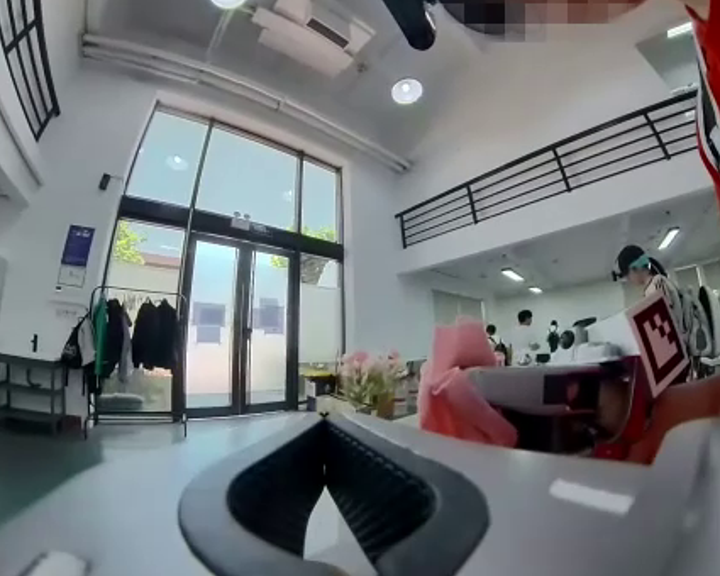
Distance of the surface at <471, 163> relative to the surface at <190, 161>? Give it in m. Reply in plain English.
Straight line: 4.61 m.

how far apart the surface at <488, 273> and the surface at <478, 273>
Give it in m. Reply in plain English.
About 0.24 m.

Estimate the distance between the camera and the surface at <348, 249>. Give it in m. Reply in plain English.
4.48 m.

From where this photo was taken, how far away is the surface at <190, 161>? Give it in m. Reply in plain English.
That's 2.97 m.

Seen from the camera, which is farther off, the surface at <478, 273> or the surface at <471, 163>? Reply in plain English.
Looks like the surface at <478, 273>.

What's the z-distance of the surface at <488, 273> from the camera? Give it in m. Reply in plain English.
5.62 m or so.

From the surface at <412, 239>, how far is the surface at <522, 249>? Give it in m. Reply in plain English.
That's roughly 2.06 m.

